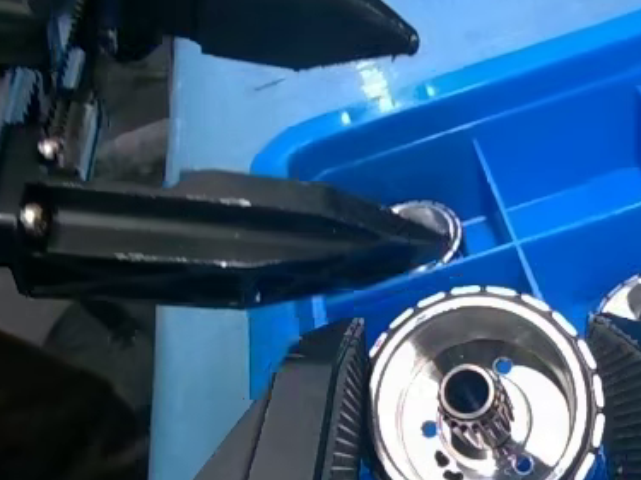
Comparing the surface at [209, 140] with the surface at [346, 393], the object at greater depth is the surface at [209, 140].
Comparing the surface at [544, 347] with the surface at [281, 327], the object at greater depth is the surface at [281, 327].
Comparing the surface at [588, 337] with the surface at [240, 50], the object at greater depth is the surface at [240, 50].
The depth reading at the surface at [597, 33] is 8 inches.
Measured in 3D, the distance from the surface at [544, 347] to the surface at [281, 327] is 3 inches.
